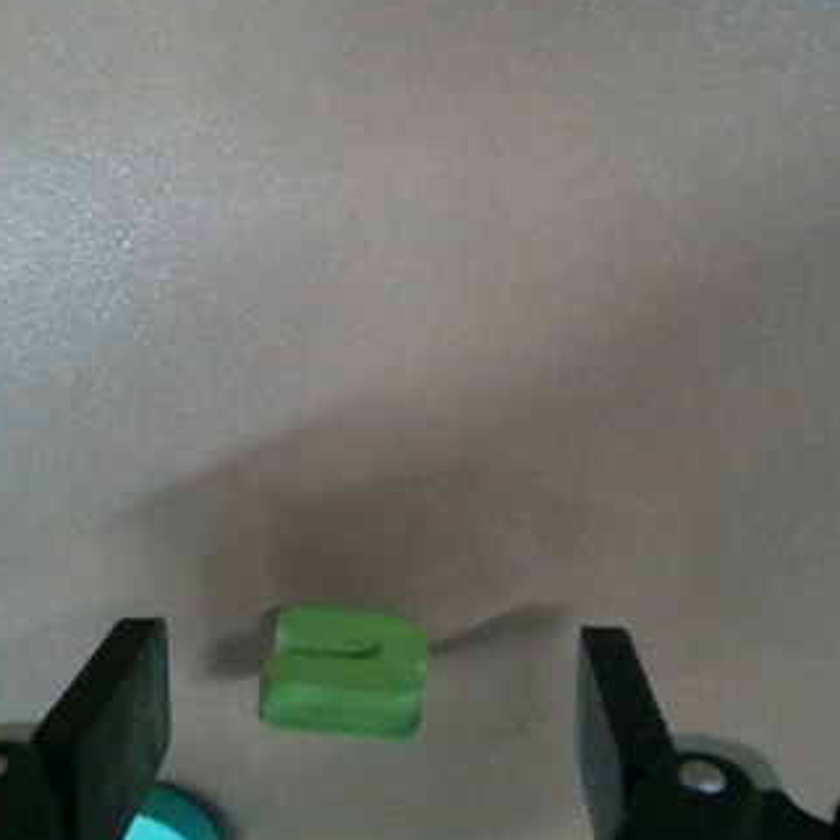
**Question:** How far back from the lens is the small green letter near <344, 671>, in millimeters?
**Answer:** 153 millimeters.

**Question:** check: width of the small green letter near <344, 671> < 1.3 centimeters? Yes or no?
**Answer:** No.

